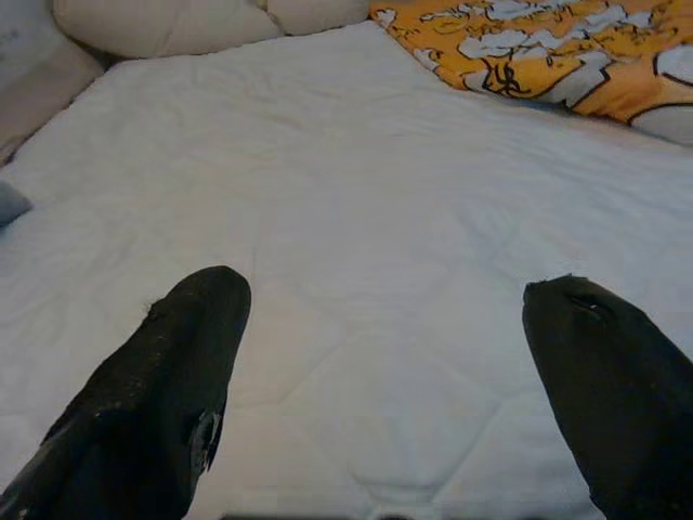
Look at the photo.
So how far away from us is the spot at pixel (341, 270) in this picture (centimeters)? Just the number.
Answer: 41.2
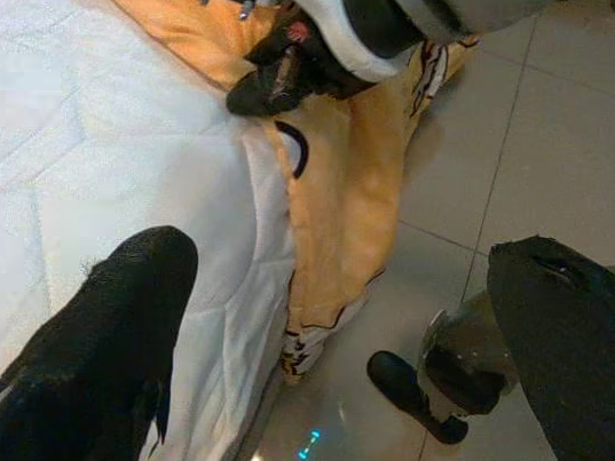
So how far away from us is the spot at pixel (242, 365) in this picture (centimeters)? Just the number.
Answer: 29.6
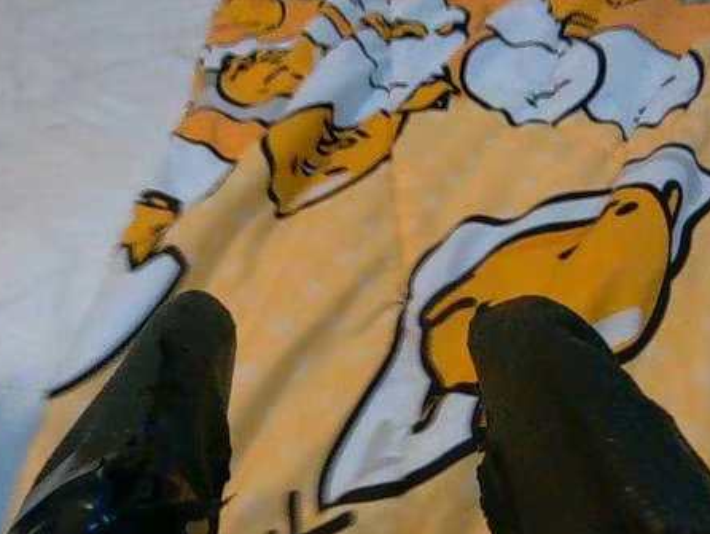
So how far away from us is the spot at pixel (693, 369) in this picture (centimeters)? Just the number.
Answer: 28.6
